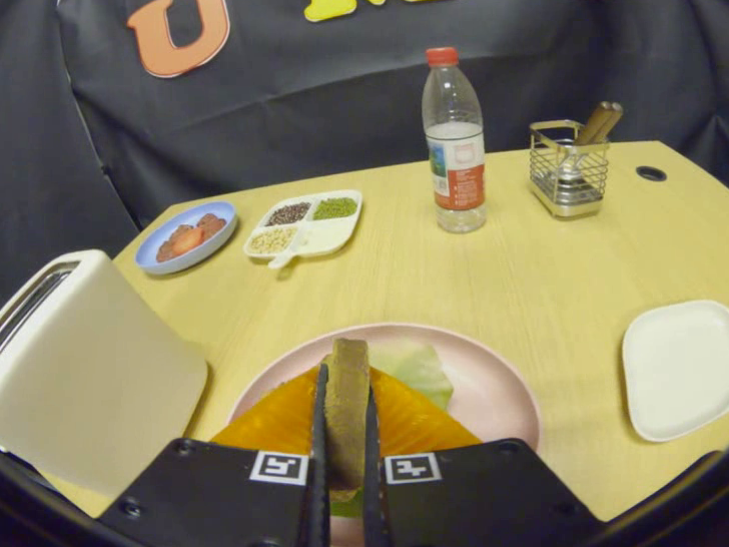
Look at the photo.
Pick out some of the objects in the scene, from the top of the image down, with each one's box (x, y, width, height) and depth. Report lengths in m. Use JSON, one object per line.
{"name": "plastic bottle", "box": [422, 47, 64, 185], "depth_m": 0.291}
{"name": "metal wire basket", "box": [529, 120, 80, 97], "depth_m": 0.324}
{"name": "white divided tray", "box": [242, 189, 120, 70], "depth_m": 0.416}
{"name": "blue oval plate", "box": [135, 201, 102, 75], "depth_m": 0.477}

